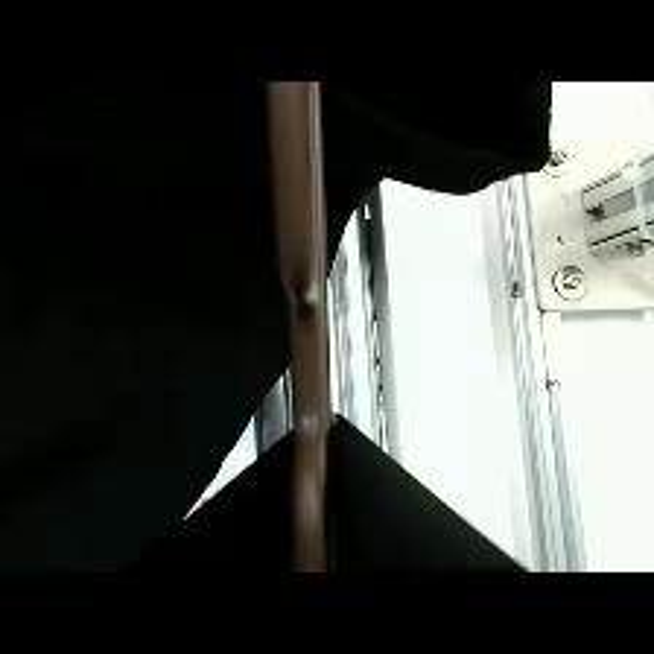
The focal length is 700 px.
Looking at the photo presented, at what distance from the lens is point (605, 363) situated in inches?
15.72

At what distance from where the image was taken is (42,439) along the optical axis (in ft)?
0.827

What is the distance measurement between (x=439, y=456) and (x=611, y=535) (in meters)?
0.111

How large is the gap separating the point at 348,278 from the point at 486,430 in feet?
0.357

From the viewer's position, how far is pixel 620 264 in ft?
1.274

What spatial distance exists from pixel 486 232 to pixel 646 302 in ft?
0.321

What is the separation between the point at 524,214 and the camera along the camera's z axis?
385 mm

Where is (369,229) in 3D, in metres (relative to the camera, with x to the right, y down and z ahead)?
(0.034, -0.058, 0.373)

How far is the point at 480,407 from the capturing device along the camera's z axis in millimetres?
374

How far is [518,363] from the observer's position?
1.251 ft

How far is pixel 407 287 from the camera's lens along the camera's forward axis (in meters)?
0.371

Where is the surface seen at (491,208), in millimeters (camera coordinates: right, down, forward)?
(105, -72, 393)

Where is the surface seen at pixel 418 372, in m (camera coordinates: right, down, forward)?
(0.060, 0.018, 0.366)

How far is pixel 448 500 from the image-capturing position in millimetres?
361

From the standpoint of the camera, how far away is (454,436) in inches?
14.45

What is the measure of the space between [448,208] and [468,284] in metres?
0.043

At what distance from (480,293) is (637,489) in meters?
0.143

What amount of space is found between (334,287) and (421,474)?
0.106 metres
